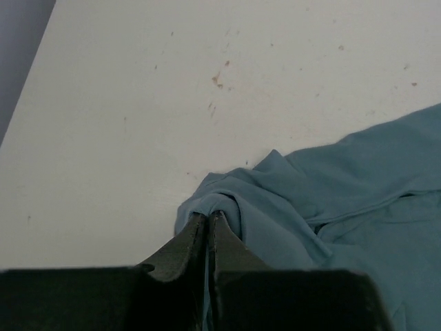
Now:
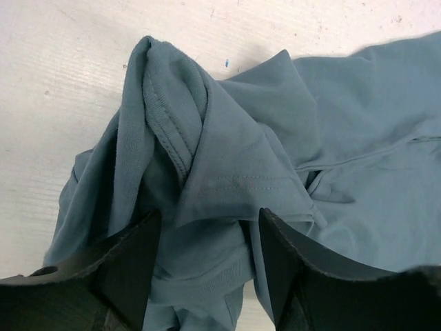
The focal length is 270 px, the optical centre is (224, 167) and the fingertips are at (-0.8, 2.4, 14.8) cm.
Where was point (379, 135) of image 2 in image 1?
[371, 195]
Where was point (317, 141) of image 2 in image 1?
[316, 204]
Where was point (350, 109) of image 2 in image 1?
[342, 179]
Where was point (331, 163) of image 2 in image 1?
[327, 218]
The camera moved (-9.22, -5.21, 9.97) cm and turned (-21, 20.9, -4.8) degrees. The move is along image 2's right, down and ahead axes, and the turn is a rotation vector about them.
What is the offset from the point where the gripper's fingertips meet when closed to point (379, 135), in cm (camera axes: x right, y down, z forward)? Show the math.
Same point in image 1: (371, 195)
Lens distortion: small
With the camera's turn undone = (371, 195) rotated by (21, -20.9, 4.8) degrees = (263, 103)
Parallax in x = 263 - 379 = -116 px
Pixels from centre = 263 - 224 = 39 px
Depth = (focal length * move right - pixels from centre * move ahead) / parallax = (270 * (-9.22) - 39 * 9.97) / (-116) = (-2489.4 - 388.83) / (-116) = -2878.23 / (-116) = 24.8 cm
Right of the camera ≈ 14.4 cm
Down from the camera ≈ -3.0 cm
Offset = (right, down, depth) - fingertips = (14.4, -3.0, 24.8) - (-0.8, 2.4, 14.8) = (15.2, -5.4, 10.0) cm
Between the fingers? no
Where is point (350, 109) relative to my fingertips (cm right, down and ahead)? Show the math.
Same point in image 1: (342, 179)
Lens distortion: small
With the camera's turn undone = (342, 179) rotated by (21, -20.9, 4.8) degrees = (241, 85)
Parallax in x = 241 - 350 = -109 px
Pixels from centre = 241 - 224 = 17 px
Depth = (focal length * move right - pixels from centre * move ahead) / parallax = (270 * (-9.22) - 17 * 9.97) / (-109) = (-2489.4 - 169.49) / (-109) = -2658.89 / (-109) = 24.4 cm
Right of the camera = (x - centre x) * depth / focal length = (350 - 224) * 24.4 / 270 = 11.4 cm
Down from the camera = (y - centre y) * depth / focal length = (109 - 167) * 24.4 / 270 = -5.2 cm
Offset = (right, down, depth) - fingertips = (11.4, -5.2, 24.4) - (-0.8, 2.4, 14.8) = (12.2, -7.6, 9.6) cm
Between the fingers? no
